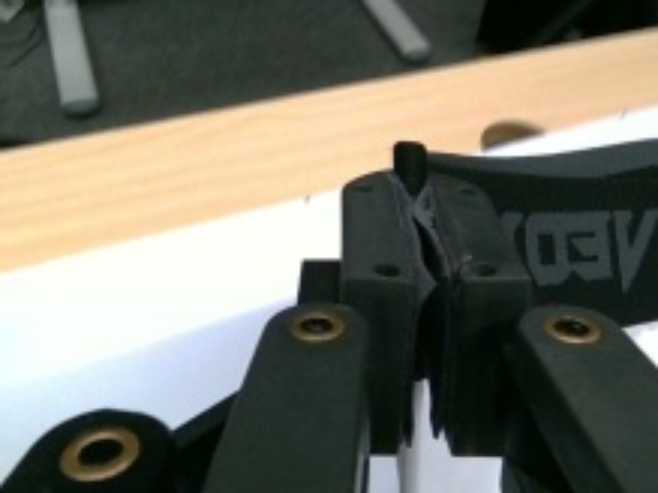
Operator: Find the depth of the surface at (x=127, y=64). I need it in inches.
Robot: Roughly 55.5 inches.
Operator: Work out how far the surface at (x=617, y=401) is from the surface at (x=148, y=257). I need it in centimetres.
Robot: Roughly 24.9 centimetres.
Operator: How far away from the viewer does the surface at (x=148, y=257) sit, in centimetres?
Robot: Roughly 28.7 centimetres.
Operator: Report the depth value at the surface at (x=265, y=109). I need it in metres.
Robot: Roughly 0.390 metres.
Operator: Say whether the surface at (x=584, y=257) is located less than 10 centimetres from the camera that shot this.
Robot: No.
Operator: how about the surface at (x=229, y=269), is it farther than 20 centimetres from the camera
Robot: Yes.
